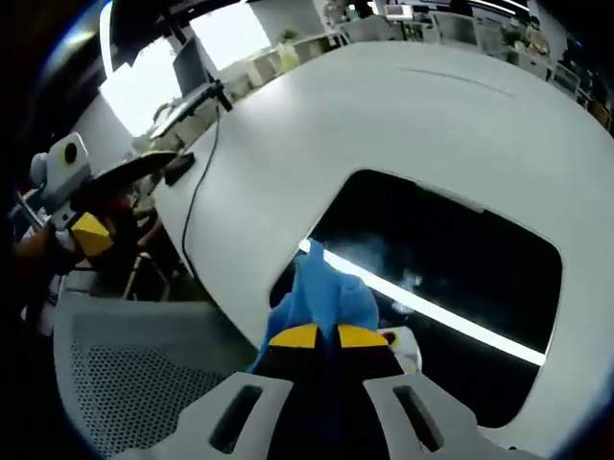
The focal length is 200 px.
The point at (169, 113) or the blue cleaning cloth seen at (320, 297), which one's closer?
I'd say the blue cleaning cloth seen at (320, 297).

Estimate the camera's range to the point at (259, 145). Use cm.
Its depth is about 30.3 centimeters.

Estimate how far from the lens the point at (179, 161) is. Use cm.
The point at (179, 161) sits about 38.2 centimeters away.

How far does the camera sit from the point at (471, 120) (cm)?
Maybe 19.2 centimeters.

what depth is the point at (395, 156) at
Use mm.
Around 196 millimeters.

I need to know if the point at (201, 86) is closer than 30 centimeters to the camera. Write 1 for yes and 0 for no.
0

